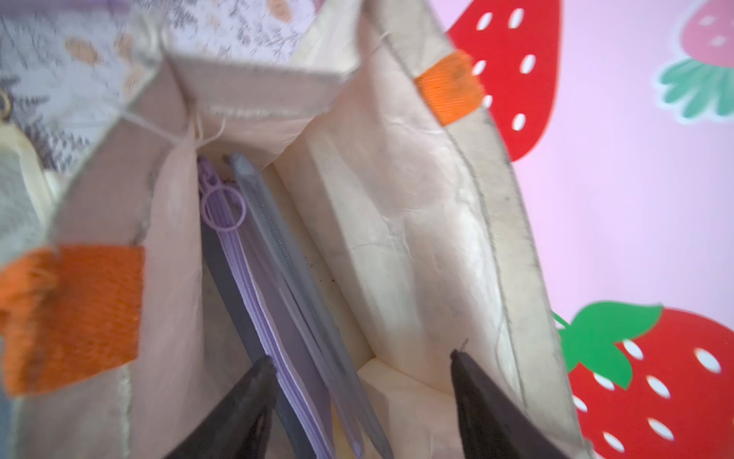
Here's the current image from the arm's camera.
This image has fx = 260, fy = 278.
What distance is the canvas bag @ (x=417, y=199) from the camera at (centimetres)? Number only.
=> 24.1
From this vantage point, how far off is point (x=166, y=20) (centimetres)? Number only.
=> 27.8
Point (x=309, y=82) is it farther from camera than point (x=403, y=420)? Write 1 for yes and 0 for no.
=> 0
